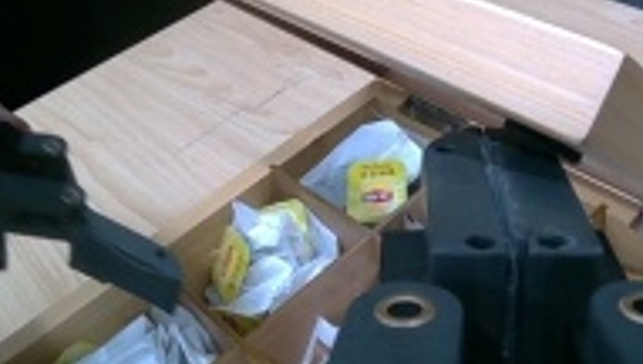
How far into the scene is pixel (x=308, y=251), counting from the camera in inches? 13.1 inches
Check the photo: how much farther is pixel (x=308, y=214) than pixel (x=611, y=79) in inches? 10.6 inches
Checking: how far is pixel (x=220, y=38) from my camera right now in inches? 23.7 inches
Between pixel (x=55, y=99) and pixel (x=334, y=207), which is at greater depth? pixel (x=55, y=99)
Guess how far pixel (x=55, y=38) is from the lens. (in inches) 43.1 inches
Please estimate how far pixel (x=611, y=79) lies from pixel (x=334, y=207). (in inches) 10.0 inches
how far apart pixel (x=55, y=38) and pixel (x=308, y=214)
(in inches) 34.1 inches
